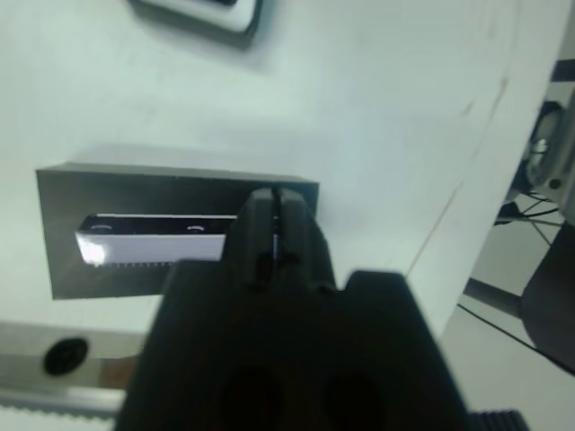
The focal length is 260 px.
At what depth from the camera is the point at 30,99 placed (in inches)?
4.22

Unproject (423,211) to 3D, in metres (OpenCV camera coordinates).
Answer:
(0.099, -0.004, 0.173)

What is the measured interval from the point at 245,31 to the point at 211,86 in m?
0.029

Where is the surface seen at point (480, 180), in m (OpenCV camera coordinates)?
(0.140, -0.024, 0.177)

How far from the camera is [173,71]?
0.118 meters

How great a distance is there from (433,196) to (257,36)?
141mm

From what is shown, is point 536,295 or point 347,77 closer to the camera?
point 347,77

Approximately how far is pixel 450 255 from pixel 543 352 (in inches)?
6.64

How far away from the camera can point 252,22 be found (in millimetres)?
103

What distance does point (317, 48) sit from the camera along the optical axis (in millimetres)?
131

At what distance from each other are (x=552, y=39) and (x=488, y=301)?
0.878ft

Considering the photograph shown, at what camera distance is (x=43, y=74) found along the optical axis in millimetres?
106

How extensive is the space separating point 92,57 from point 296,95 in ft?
0.299

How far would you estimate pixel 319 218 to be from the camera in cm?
15.6

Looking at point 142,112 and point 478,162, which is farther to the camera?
point 478,162

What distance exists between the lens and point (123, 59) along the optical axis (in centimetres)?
11.2

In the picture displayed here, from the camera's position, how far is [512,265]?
72.0 centimetres

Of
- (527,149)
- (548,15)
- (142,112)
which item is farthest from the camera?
(527,149)

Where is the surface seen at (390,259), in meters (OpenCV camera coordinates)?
(0.079, 0.028, 0.177)

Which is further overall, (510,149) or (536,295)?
(536,295)

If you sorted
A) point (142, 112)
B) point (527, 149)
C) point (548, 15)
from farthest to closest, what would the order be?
point (527, 149)
point (548, 15)
point (142, 112)

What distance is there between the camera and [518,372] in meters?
0.639

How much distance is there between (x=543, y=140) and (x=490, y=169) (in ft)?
0.320
